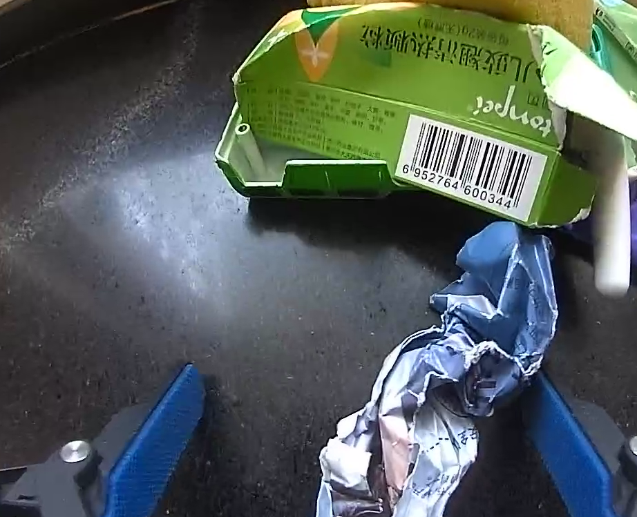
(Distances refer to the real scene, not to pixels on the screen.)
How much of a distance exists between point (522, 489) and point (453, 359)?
0.168 ft

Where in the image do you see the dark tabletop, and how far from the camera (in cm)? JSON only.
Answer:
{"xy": [43, 249], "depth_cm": 14.7}

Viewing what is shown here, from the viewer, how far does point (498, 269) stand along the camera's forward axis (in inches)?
3.88

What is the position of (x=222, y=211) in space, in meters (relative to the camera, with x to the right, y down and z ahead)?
(-0.034, -0.016, 0.144)

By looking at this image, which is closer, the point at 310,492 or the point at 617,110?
the point at 617,110

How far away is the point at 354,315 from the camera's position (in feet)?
0.408

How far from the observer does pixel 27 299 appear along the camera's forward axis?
138mm

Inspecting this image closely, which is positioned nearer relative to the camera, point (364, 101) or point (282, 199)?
point (364, 101)

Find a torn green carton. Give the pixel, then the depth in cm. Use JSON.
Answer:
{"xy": [395, 125], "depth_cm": 10.9}

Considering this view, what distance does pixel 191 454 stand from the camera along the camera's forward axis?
4.37 inches

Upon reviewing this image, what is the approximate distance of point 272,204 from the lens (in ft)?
0.471

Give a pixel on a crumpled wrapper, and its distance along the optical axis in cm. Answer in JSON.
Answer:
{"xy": [409, 442], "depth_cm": 8.4}

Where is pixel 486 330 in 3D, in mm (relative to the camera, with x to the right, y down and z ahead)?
(40, 17, 94)

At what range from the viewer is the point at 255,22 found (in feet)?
0.635

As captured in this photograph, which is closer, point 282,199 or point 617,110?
point 617,110

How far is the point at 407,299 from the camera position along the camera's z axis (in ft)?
0.409

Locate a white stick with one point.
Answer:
(613, 228)

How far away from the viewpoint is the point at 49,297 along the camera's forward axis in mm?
137

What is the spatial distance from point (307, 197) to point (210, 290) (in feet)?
0.146

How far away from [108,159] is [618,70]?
20.2 cm

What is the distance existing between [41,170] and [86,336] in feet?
0.302
